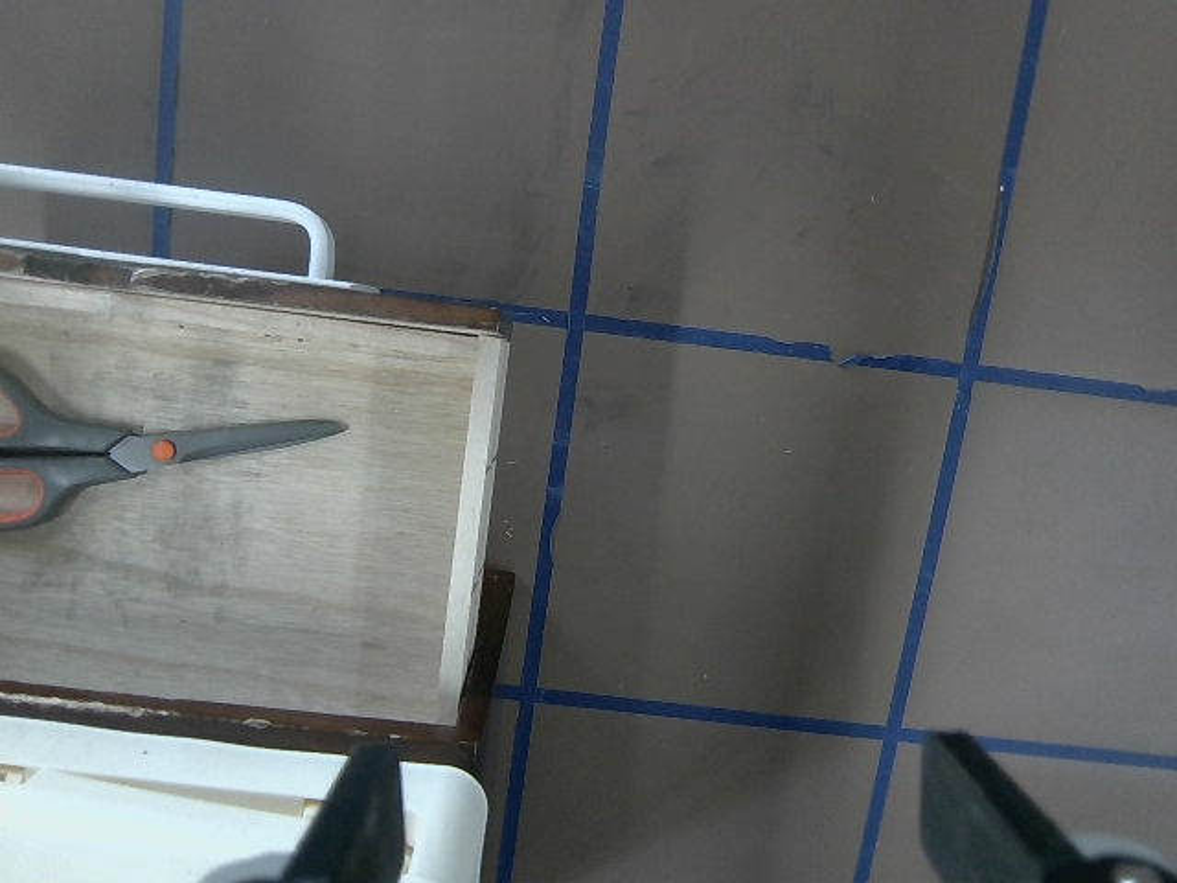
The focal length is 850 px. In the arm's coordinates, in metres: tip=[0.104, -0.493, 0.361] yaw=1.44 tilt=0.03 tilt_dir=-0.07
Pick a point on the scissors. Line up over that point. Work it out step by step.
Scissors: at (56, 458)
Going straight down, the gripper lands at: (613, 466)
Offset right in the picture ≈ -0.248 m
Offset up in the picture ≈ 0.029 m
Picture right, in the arm's axes = (cos(yaw), sin(yaw)) = (cos(1.44), sin(1.44)) = (0.130, 0.991)
Picture up, in the arm's axes = (-sin(yaw), cos(yaw)) = (-0.991, 0.130)
Move = offset right × picture right + offset up × picture up = -0.248 × (0.130, 0.991) + 0.029 × (-0.991, 0.130) = (-0.061, -0.242) m
Goal = tip + move = (0.104, -0.493) + (-0.061, -0.242) = (0.043, -0.735) m
Length of the move = √((-0.061)² + (-0.242)²) = 0.250 m
Lined up already (within 0.02 m)? 0.250 ≥ 0.02, so no
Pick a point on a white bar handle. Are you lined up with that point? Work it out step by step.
White bar handle: at (13, 175)
Going straight down, the gripper lands at: (613, 466)
Offset right in the picture ≈ -0.248 m
Offset up in the picture ≈ 0.149 m
Picture right, in the arm's axes = (cos(yaw), sin(yaw)) = (cos(1.44), sin(1.44)) = (0.130, 0.991)
Picture up, in the arm's axes = (-sin(yaw), cos(yaw)) = (-0.991, 0.130)
Move = offset right × picture right + offset up × picture up = -0.248 × (0.130, 0.991) + 0.149 × (-0.991, 0.130) = (-0.180, -0.226) m
Goal = tip + move = (0.104, -0.493) + (-0.180, -0.226) = (-0.076, -0.719) m
Length of the move = √((-0.180)² + (-0.226)²) = 0.289 m
Lined up (within 0.02 m)? 0.289 ≥ 0.02, so no
